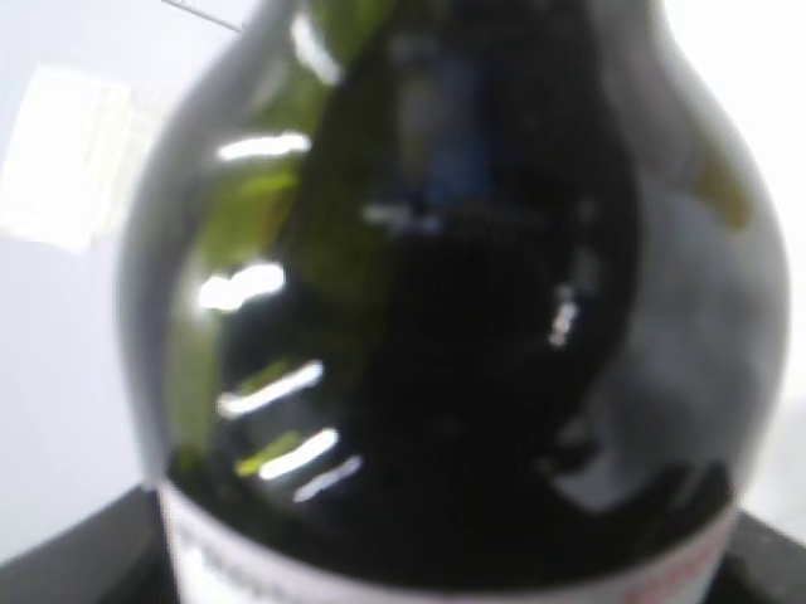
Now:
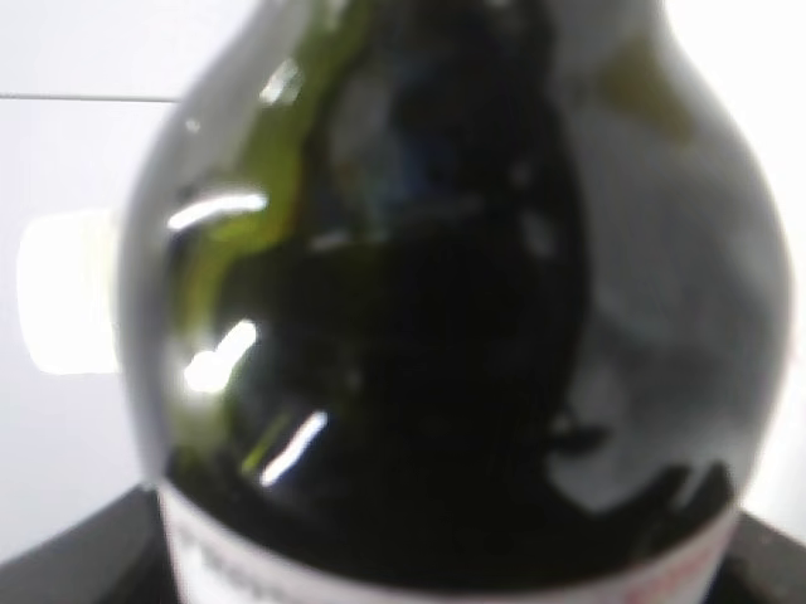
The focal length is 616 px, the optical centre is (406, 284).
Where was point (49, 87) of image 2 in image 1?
out of view
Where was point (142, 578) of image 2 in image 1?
on the gripper
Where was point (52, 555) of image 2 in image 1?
on the gripper
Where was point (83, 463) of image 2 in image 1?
out of view
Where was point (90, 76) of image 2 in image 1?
out of view
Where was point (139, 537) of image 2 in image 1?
on the gripper
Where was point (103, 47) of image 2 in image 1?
out of view
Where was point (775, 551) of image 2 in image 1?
on the gripper
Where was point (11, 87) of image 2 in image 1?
out of view
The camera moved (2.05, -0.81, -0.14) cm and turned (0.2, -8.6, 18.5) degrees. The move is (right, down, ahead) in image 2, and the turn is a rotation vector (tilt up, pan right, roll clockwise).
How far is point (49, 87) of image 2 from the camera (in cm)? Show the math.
Same point in image 1: out of view, so can't triangulate
Depth by eye ≈ 36.8 cm
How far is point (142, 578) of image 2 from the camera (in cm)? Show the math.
Same point in image 1: it moves with the camera, so can't triangulate
Depth by eye ≈ 6.4 cm
